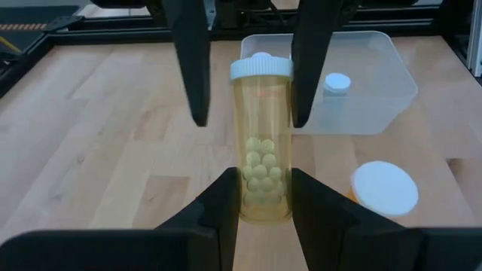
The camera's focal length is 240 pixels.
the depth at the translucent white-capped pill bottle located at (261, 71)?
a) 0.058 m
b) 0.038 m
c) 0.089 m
c
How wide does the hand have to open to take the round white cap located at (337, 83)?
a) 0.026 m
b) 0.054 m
a
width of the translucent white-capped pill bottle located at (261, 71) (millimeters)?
22 mm.
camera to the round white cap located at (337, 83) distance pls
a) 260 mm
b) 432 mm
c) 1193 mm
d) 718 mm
a
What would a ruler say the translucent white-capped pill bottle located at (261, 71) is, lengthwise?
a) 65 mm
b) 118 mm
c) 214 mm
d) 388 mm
a
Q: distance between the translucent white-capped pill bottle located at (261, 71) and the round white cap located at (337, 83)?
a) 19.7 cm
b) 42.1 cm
a
